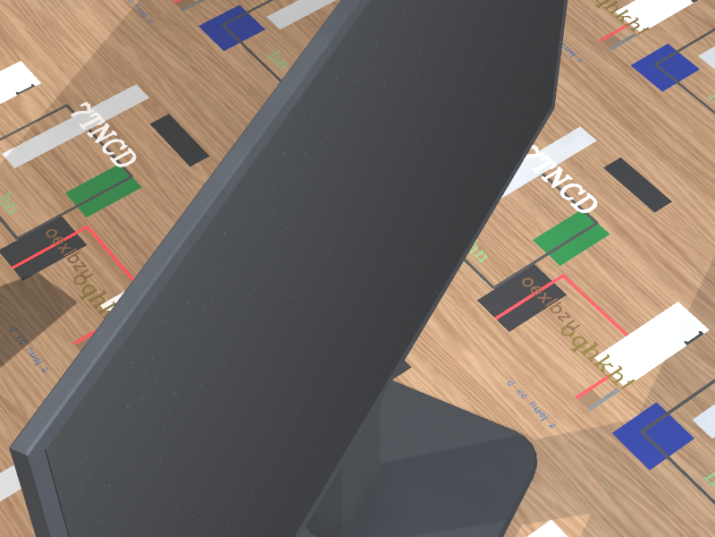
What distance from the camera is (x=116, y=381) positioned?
2.182ft

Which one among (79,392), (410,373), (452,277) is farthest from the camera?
(410,373)

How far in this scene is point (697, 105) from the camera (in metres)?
1.41

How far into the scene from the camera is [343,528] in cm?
112.3

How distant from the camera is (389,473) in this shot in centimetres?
117.6

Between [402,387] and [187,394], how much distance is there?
0.49 m

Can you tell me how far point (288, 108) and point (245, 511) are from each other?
244 mm

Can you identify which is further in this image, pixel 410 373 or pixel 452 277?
pixel 410 373

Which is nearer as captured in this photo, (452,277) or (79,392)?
(79,392)

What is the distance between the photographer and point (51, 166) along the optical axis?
1.37 metres

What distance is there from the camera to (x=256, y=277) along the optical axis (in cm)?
76.9

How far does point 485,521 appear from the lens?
115.2cm

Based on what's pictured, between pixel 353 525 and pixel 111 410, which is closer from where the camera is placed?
pixel 111 410

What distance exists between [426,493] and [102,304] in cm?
29.2

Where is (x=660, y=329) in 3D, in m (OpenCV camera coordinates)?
(0.224, 0.045, 1.264)

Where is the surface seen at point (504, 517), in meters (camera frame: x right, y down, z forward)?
(0.099, 0.168, 1.154)

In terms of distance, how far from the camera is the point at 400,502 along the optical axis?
116.2cm

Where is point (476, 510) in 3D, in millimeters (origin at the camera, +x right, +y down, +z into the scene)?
(81, 163, 1158)

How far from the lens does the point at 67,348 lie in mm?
1255

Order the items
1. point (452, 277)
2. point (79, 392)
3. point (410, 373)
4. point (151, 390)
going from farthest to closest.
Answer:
point (410, 373), point (452, 277), point (151, 390), point (79, 392)

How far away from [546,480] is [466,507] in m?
0.06

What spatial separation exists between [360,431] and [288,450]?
0.433 feet

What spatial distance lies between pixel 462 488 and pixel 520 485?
4.0cm
